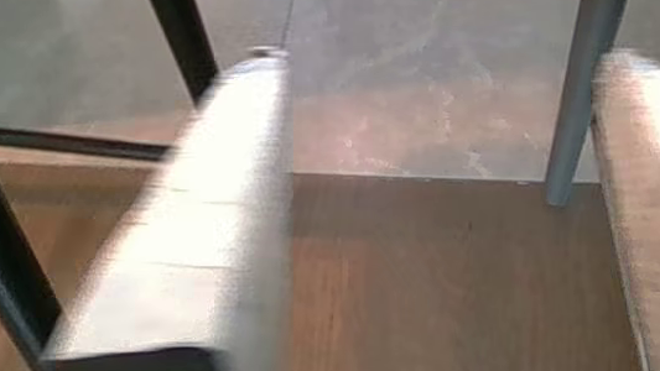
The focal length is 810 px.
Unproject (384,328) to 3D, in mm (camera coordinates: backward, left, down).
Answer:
(-860, -59, 149)

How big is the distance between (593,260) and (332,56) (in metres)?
0.474

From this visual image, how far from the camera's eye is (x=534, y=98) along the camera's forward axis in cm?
107.8

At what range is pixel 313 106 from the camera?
1.090 metres

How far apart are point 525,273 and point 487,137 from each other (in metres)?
0.214

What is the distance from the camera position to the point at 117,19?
122.1cm

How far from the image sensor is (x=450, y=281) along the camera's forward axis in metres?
0.892

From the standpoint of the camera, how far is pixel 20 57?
1164 mm

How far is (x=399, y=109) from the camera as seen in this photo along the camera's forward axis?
42.38 inches

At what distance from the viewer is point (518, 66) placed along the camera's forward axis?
112.3 centimetres

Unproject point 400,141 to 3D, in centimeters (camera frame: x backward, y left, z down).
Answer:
(-103.8, -9.3, -5.9)

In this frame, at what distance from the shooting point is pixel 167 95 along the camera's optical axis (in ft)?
3.627

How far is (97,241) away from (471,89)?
524mm

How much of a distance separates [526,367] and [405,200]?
25.1 centimetres

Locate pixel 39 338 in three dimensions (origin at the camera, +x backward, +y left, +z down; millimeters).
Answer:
(-522, 182, 95)

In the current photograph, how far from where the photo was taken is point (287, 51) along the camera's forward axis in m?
1.164

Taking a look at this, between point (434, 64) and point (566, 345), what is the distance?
46.1 centimetres
